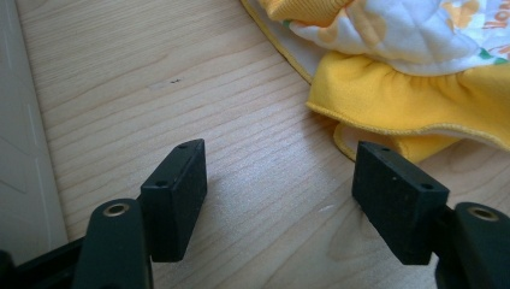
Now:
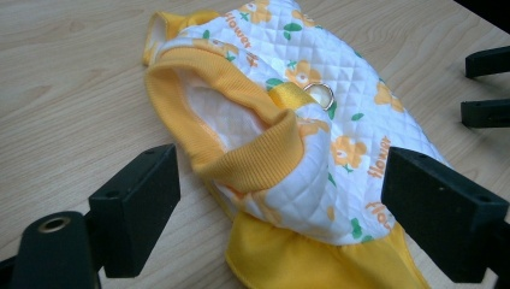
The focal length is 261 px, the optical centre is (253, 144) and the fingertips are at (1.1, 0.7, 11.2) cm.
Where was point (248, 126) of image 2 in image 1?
out of view
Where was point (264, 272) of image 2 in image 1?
[358, 107]
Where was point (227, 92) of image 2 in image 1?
out of view
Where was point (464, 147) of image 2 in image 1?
out of view
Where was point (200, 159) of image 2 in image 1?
[274, 1]
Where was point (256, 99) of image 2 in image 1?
out of view
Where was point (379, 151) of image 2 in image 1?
[500, 2]
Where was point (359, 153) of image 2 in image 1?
[467, 14]
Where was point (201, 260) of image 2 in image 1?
[277, 116]
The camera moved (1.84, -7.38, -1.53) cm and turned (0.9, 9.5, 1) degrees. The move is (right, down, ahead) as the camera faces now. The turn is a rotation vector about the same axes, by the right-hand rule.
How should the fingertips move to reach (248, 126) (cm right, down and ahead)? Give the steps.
Same point in image 1: out of view, so can't triangulate
Depth by eye ≈ 15.3 cm
Right of the camera = (x − centre x) × depth / focal length = (248 − 253) × 15.3 / 261 = -0.3 cm
Down from the camera = (y − centre y) × depth / focal length = (126 − 144) × 15.3 / 261 = -1.1 cm
From the fingertips = (right, down, depth) − fingertips = (-0.3, -1.1, 15.3) − (1.1, 0.7, 11.2) = (-1.4, -1.8, 4.1) cm
Between the fingers? no
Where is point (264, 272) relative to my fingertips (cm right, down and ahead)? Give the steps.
Same point in image 1: (358, 107)
Lens distortion: small
Corrected for the turn = (358, 107) rotated by (-0.9, -9.5, -1) degrees = (310, 112)
Disparity in y = 112 − 272 = -160 px
Pixels from centre = 112 − 144 = -32 px
Depth = (focal length × move down − pixels from centre × move ahead) / disparity = (261 × (-7.38) − (-32) × (-1.53)) / (-160) = (-1926.18 − 48.96) / (-160) = -1975.14 / (-160) = 12.3 cm
Right of the camera = (x − centre x) × depth / focal length = (264 − 253) × 12.3 / 261 = 0.5 cm
Down from the camera = (y − centre y) × depth / focal length = (272 − 144) × 12.3 / 261 = 6.0 cm
From the fingertips = (right, down, depth) − fingertips = (0.5, 6.0, 12.3) − (1.1, 0.7, 11.2) = (-0.6, 5.3, 1.1) cm
Between the fingers? no
